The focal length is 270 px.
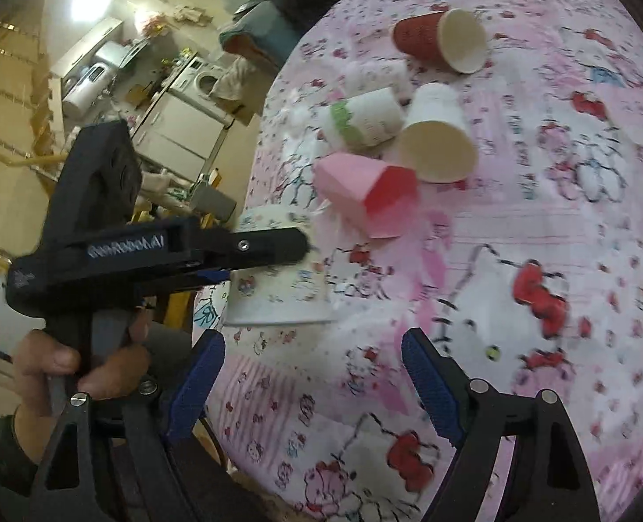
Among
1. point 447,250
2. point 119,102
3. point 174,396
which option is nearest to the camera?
point 174,396

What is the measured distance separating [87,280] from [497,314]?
0.23 meters

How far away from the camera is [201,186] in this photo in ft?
4.99

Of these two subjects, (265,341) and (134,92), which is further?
(134,92)

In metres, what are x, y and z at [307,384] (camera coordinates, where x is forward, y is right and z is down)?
(0.208, -0.012, 0.103)

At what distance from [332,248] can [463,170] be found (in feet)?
0.48

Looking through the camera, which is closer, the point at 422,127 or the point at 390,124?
the point at 422,127

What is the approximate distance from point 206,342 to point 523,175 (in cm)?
25.2

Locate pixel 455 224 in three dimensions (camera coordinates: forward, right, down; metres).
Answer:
(0.205, 0.112, -0.030)

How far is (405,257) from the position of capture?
0.733 ft

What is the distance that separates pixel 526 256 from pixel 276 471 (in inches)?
10.78

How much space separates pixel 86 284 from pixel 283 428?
0.20 metres

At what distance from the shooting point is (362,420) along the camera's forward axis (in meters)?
0.18

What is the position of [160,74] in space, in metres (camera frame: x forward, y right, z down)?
(2.099, -1.791, -2.117)

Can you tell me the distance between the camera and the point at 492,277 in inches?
6.60

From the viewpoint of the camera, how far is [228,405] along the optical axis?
0.24 meters

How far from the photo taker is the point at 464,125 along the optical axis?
6.68 inches

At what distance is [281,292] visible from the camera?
0.473 feet

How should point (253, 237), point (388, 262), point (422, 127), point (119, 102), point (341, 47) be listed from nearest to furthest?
point (253, 237) < point (422, 127) < point (388, 262) < point (341, 47) < point (119, 102)

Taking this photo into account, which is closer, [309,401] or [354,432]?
[354,432]

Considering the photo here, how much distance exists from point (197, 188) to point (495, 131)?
66.60 inches

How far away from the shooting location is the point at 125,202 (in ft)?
0.48

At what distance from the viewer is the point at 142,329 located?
12.7cm
